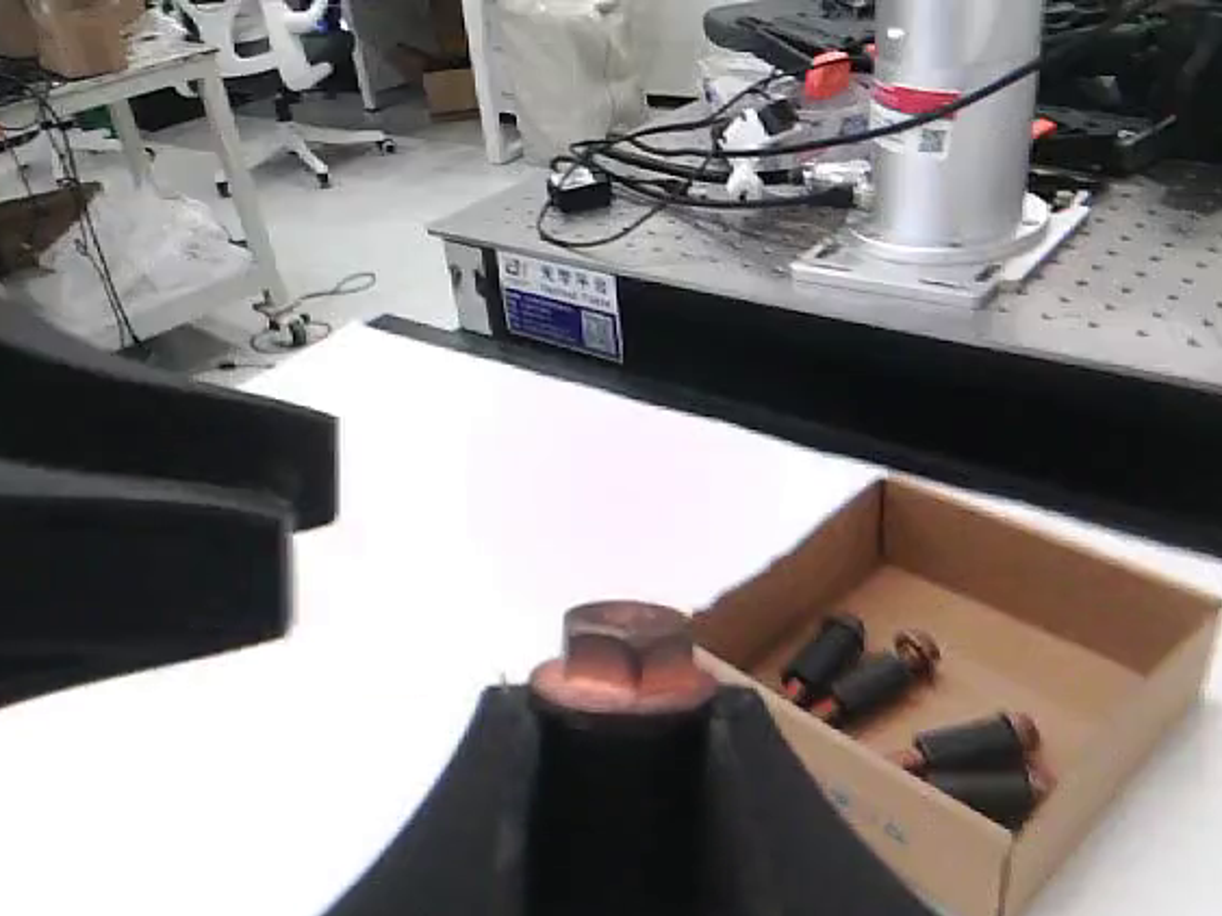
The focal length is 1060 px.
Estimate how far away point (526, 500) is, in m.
0.599
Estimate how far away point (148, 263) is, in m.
2.475
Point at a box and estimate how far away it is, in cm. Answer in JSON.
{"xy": [1055, 630], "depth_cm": 46.3}
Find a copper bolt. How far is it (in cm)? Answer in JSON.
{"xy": [628, 650], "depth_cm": 10.7}
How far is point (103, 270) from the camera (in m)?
2.392
